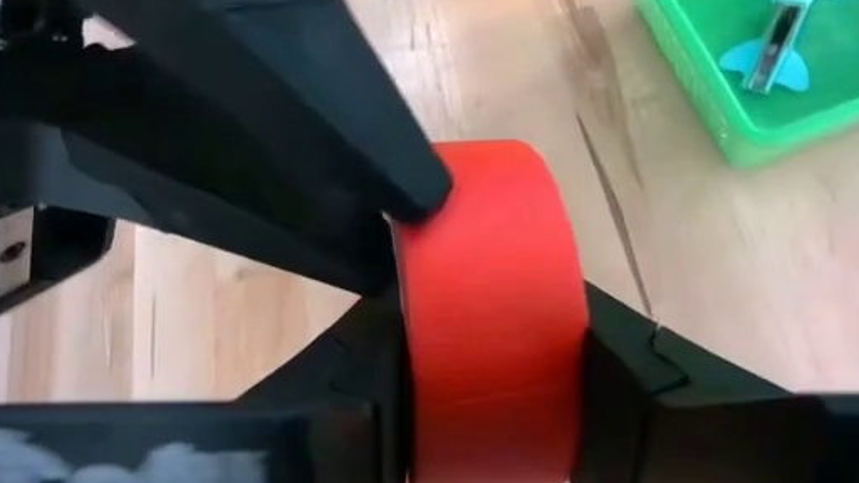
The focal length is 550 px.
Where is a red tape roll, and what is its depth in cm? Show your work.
Position in the image: (490, 269)
Endpoints: (406, 323), (587, 312)
Span in the image = √((587 − 406)² + (323 − 312)²) = 181 px
Real span ≈ 2.6 cm
Distance = focal length × real span / span in the image = 550 × 2.6 / 181 = 7.9 cm
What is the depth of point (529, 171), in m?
0.089
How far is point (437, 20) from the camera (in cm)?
26.2
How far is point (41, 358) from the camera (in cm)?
26.3
